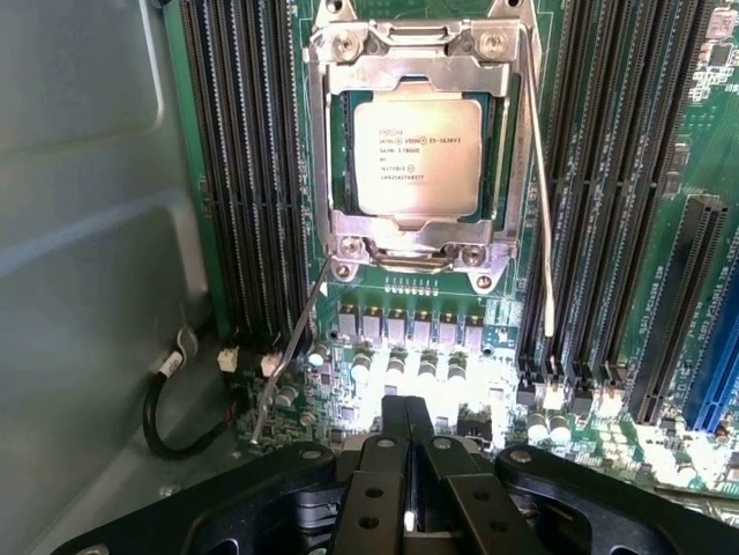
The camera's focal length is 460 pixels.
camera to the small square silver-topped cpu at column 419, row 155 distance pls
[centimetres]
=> 15.5 cm
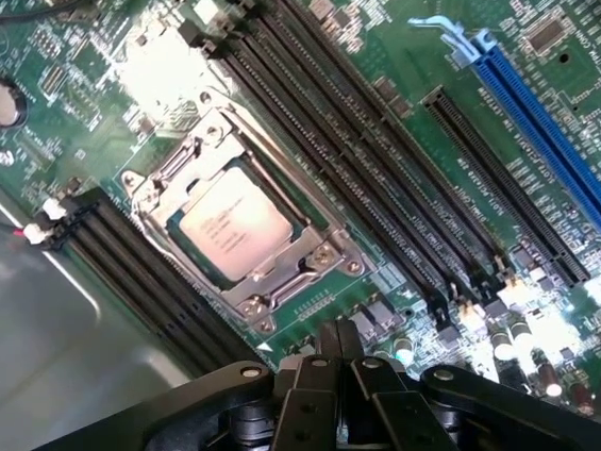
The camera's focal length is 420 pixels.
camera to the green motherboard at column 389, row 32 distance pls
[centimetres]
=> 14.9 cm
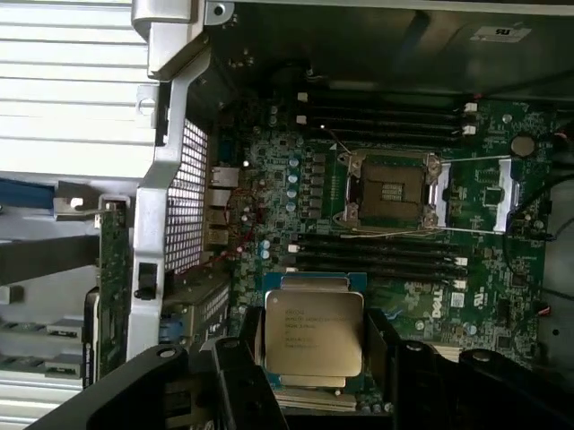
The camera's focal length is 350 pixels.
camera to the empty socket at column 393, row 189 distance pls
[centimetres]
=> 32.7 cm
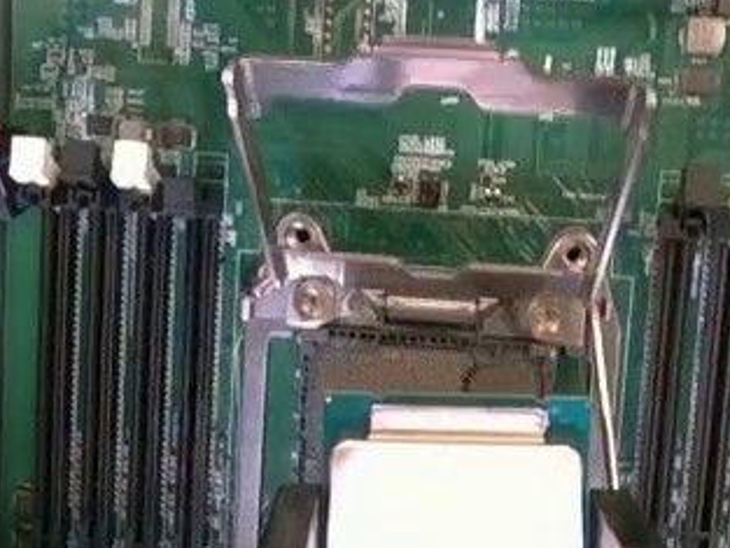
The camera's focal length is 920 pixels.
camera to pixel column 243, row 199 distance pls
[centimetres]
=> 19.2 cm
